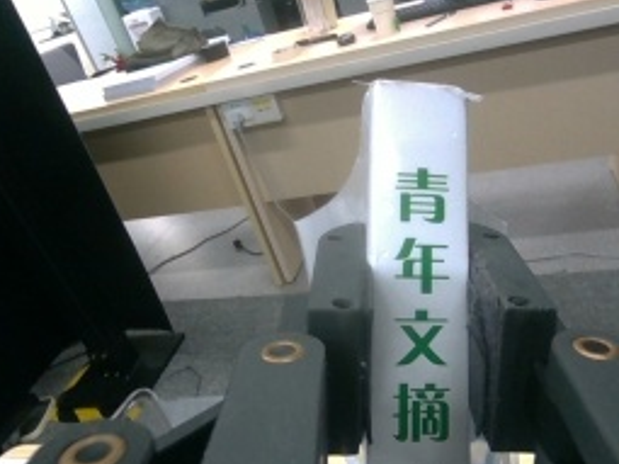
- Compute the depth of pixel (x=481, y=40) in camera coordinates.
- 123.1 centimetres
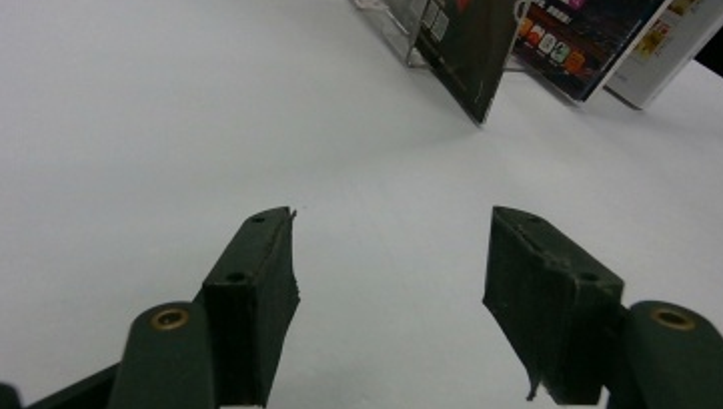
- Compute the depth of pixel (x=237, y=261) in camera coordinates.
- 7.9 centimetres
